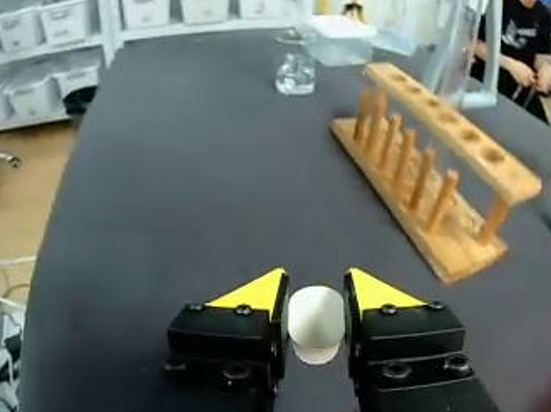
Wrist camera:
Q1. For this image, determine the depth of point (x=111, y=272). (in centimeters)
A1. 25.8cm.

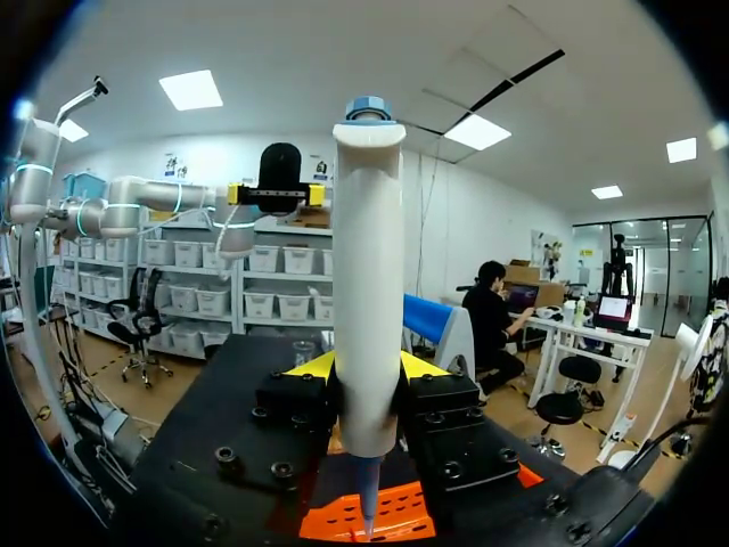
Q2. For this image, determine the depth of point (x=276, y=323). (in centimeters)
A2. 200.8cm.

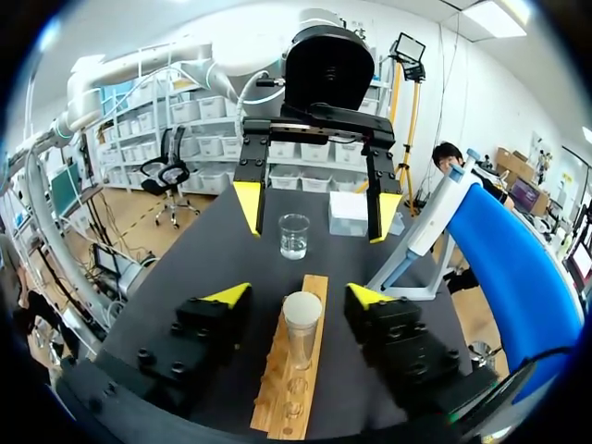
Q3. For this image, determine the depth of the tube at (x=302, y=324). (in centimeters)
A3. 8.9cm.

